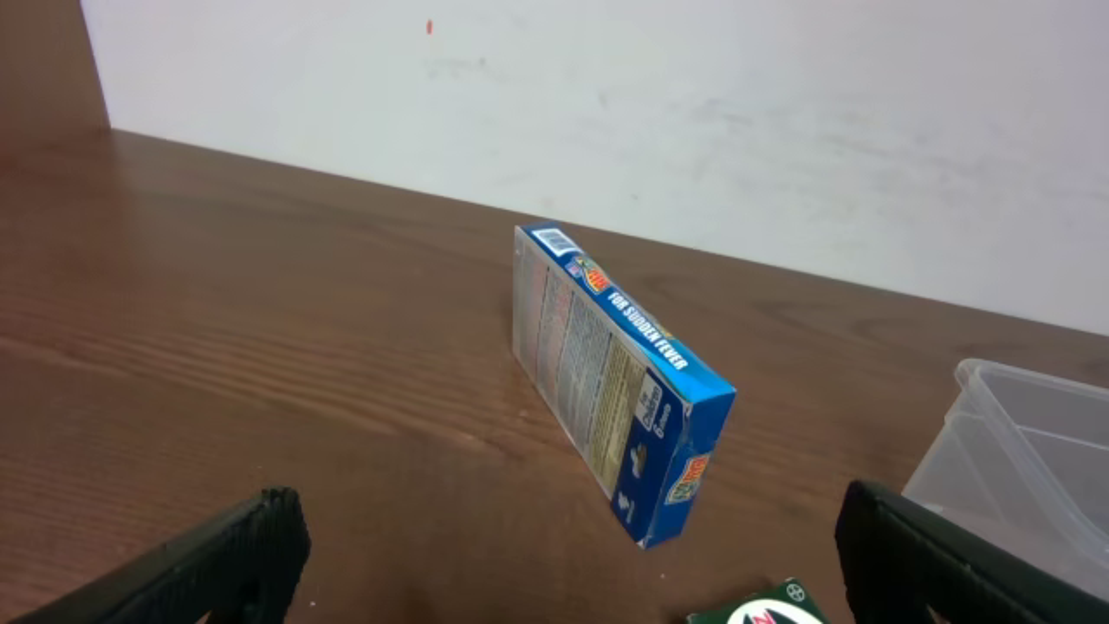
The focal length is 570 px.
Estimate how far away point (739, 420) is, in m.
0.38
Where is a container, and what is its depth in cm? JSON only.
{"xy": [1011, 477], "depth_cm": 25.1}
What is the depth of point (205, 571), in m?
0.07
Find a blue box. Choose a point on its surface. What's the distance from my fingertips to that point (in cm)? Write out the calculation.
Where the fingertips would meet: pixel (554, 513), depth ≈ 9.5 cm
Blue box: pixel (636, 399), depth ≈ 26.2 cm
Ahead = object depth − fingertip depth = 26.2 − 9.5 = 16.7 cm
Right of the fingertips ≈ 3.6 cm
Down from the fingertips ≈ 0.6 cm
Total distance = √(ahead² + right² + down²) = √(16.7² + 3.6² + 0.6²) = 17.1 cm
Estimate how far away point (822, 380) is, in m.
0.44
